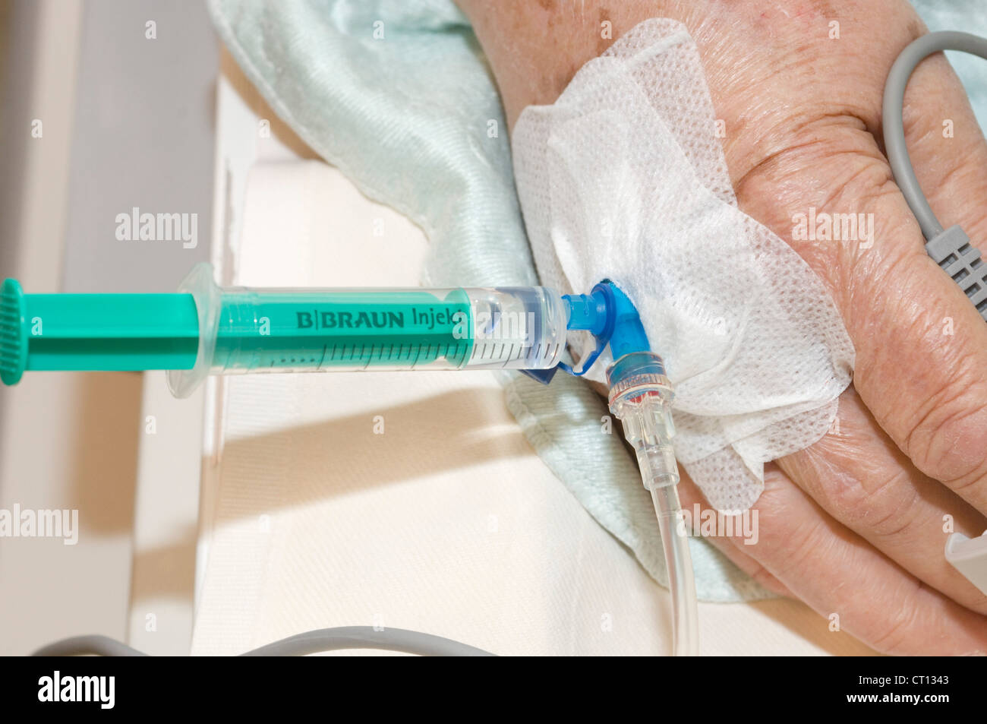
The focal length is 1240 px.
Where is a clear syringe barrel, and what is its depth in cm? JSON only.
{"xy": [372, 330], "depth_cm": 20.8}
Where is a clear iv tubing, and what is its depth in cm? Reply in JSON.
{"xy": [657, 476], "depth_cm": 20.6}
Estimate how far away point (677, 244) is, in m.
0.21
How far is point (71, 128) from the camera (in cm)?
28.1
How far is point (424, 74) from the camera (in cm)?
27.6
